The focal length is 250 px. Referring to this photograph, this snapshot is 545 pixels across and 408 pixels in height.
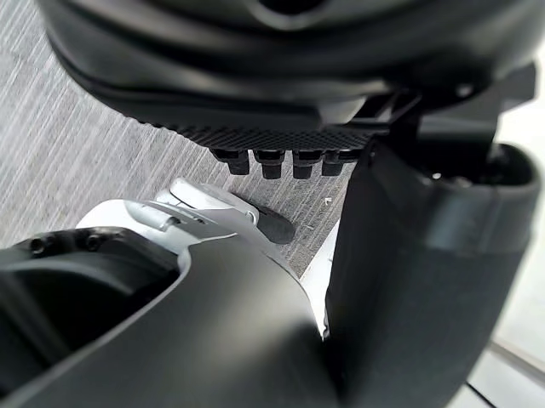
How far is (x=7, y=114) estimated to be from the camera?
539 millimetres

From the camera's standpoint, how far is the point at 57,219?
0.568 m

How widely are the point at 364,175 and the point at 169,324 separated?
2.37 inches

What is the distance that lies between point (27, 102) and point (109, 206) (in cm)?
61.7

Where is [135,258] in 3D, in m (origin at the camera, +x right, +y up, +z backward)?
(-0.065, -0.019, -0.111)

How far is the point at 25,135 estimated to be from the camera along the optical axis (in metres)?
0.546

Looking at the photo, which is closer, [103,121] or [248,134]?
[248,134]

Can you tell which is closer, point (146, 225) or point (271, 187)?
point (146, 225)

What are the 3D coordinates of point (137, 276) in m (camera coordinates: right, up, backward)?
(-0.056, -0.023, -0.097)

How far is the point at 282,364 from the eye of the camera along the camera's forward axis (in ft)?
0.231

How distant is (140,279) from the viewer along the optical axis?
3.79 inches

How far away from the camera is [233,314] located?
0.253 feet

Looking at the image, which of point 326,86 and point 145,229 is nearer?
point 326,86

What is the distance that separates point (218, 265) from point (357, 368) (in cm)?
5.9

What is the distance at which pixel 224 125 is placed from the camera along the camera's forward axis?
0.061 meters

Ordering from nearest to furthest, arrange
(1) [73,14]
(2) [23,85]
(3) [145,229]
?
(1) [73,14], (3) [145,229], (2) [23,85]

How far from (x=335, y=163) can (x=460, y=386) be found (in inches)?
3.48

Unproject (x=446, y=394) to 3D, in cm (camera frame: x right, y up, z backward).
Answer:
(3.6, -4.0, -5.6)

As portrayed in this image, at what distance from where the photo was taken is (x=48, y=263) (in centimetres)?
8.4

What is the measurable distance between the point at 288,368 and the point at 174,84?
74 millimetres

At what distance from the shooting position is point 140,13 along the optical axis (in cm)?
3.9

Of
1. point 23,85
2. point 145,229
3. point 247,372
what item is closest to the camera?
point 247,372

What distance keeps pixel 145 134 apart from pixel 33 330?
1.934ft
